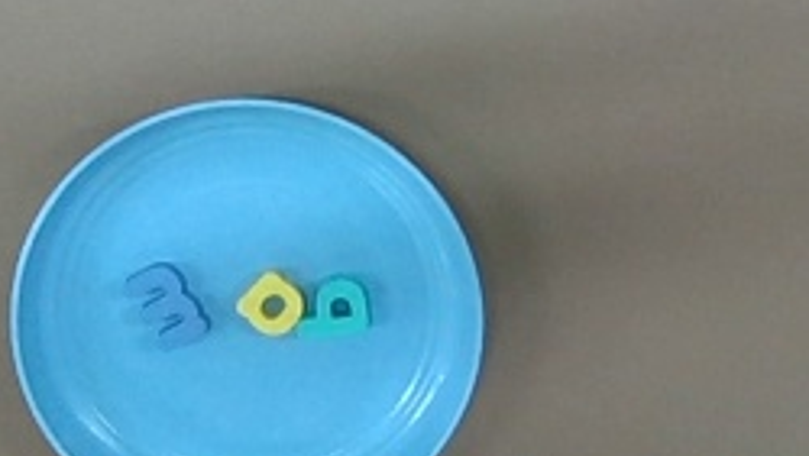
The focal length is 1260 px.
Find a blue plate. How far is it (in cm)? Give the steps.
Position in the image: (221, 428)
Endpoints: (11, 321), (480, 321)
Size in pixels = 480 − 11 = 469 px
Actual size ≈ 19.8 cm
Depth = focal length × actual size / size in pixels = 1260 × 19.8 / 469 = 53.2 cm
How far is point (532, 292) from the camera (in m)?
0.554
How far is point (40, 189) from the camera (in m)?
0.537
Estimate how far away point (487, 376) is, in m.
0.560
